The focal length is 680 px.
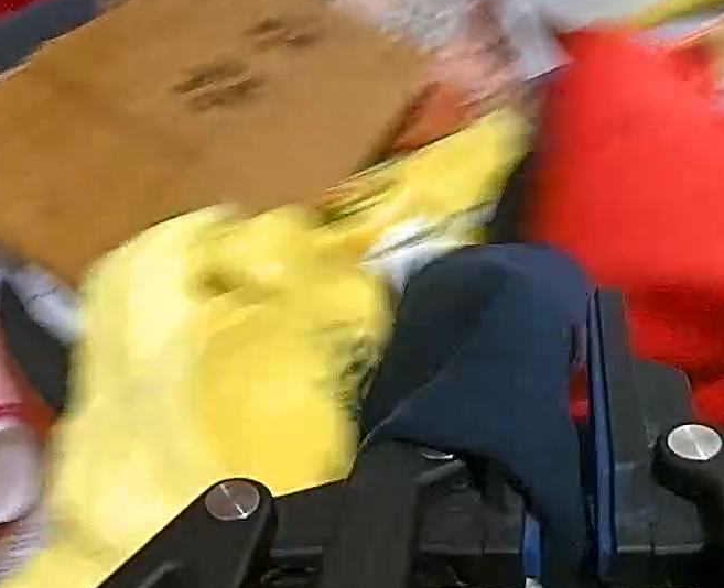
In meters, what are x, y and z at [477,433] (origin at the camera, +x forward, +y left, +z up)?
(0.088, -0.014, -0.019)

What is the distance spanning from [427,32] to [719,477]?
2.782ft

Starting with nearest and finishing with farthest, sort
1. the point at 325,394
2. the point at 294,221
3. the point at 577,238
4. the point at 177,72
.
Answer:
the point at 577,238 → the point at 325,394 → the point at 294,221 → the point at 177,72

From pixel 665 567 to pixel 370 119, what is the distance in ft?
2.00

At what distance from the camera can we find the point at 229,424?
1.012 feet

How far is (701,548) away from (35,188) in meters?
0.51

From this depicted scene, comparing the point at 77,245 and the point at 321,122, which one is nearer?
the point at 77,245

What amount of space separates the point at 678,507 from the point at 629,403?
19 mm

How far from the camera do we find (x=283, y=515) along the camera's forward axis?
3.34 inches

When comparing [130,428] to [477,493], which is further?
[130,428]

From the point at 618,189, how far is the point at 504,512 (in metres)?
0.18

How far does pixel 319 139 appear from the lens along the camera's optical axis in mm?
598

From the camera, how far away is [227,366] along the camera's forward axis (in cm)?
33.4

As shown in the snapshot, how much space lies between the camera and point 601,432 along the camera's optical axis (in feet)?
0.29

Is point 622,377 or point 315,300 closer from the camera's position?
point 622,377

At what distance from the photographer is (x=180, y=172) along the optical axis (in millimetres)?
521

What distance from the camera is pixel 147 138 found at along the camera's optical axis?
0.53m

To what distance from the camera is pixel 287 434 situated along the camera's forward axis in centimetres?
30.6

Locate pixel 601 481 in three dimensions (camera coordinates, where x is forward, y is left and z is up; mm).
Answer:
(81, -29, -25)

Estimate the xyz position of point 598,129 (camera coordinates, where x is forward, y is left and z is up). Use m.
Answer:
(0.251, -0.093, 0.065)

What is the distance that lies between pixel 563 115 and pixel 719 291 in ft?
0.37

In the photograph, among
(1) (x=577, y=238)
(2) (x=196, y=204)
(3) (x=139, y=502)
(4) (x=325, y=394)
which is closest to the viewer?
(1) (x=577, y=238)

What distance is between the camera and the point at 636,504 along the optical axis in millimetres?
76
